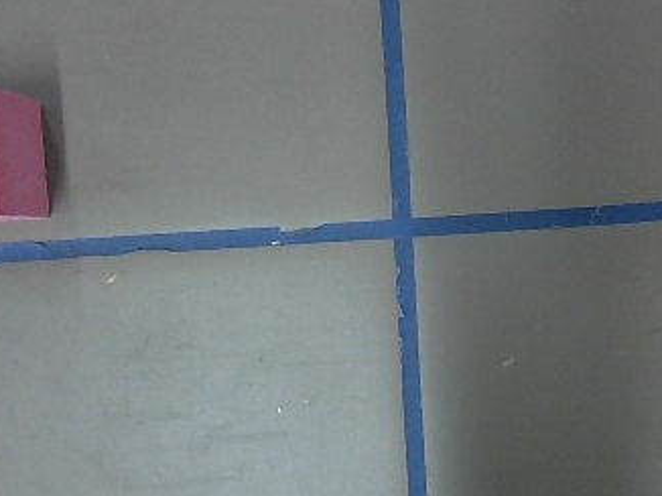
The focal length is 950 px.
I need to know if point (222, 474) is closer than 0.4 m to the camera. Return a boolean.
false
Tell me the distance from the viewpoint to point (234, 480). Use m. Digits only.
0.505
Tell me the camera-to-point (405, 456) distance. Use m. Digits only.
0.495
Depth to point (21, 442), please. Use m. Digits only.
0.516
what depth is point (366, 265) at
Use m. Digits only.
0.492
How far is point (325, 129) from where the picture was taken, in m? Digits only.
0.491
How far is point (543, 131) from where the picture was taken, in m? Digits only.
0.479
